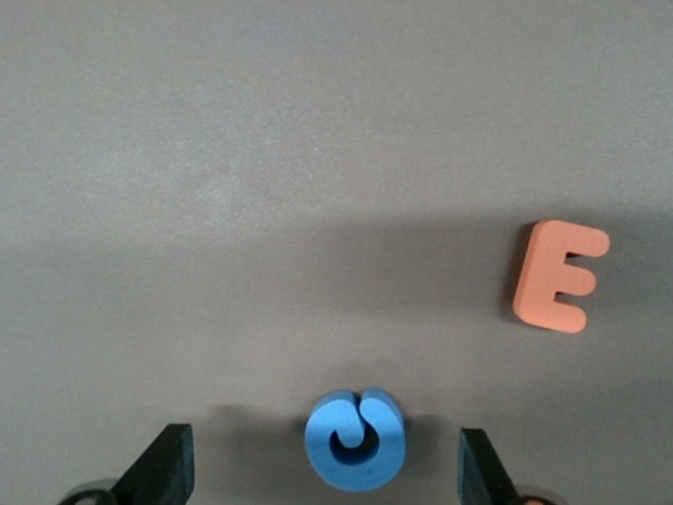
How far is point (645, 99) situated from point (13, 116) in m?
0.20

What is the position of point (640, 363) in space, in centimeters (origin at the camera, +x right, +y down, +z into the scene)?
(9.5, 3.4, 14.9)

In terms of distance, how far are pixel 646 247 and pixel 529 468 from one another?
7.9cm

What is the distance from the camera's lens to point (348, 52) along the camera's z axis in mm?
151

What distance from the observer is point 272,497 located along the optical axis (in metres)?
0.17

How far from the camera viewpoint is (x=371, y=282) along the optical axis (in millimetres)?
157

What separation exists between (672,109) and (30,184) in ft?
0.66

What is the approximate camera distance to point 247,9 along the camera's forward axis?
0.15 meters

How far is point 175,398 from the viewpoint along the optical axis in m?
0.17

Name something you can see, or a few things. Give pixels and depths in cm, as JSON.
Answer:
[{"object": "blue curled letter", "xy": [356, 438], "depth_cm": 15.4}]

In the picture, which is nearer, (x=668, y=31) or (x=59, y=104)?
(x=668, y=31)

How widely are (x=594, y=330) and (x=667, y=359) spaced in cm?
2.4

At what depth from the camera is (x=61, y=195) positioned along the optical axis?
0.544 feet

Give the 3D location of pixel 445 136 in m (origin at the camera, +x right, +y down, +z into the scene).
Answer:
(0.033, -0.035, 0.150)

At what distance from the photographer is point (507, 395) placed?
15.5 cm

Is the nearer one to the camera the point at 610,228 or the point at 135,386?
the point at 610,228

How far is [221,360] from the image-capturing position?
165 mm

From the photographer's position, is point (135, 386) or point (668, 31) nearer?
point (668, 31)
